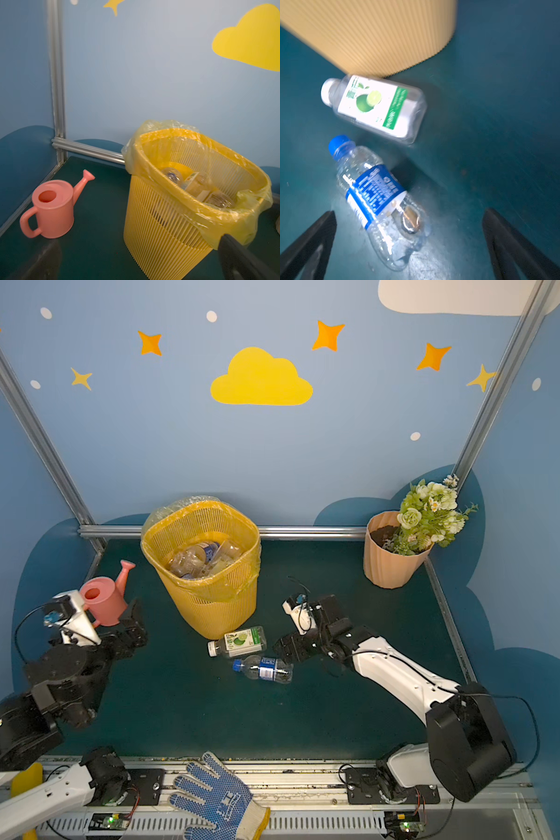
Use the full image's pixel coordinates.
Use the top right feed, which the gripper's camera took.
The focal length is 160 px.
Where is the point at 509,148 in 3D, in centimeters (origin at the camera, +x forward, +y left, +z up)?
(19.6, -10.4, -0.8)

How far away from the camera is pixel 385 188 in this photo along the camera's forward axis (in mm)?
167

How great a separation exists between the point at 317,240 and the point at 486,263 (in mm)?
176

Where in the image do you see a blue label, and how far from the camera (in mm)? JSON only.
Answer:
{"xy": [373, 191], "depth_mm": 163}

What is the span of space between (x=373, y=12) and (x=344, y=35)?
1.64 inches

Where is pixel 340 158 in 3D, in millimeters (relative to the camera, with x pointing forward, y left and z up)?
(182, 96, -21)

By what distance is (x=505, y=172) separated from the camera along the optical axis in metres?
0.19

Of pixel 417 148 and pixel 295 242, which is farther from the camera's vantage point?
pixel 417 148

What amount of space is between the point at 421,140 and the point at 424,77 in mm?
93

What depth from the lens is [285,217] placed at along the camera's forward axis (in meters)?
0.25

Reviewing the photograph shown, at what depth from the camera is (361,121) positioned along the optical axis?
20.1 centimetres

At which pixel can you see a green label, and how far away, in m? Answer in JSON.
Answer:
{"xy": [375, 107], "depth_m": 0.200}

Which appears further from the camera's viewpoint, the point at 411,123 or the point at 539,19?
the point at 539,19

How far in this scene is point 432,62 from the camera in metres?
0.24

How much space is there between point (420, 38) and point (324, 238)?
0.21 m

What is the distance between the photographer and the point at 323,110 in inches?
10.66

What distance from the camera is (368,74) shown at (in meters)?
0.23

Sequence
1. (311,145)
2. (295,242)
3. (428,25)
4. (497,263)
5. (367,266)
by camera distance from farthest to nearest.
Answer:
1. (311,145)
2. (367,266)
3. (428,25)
4. (497,263)
5. (295,242)

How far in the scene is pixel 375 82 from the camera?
20.6cm
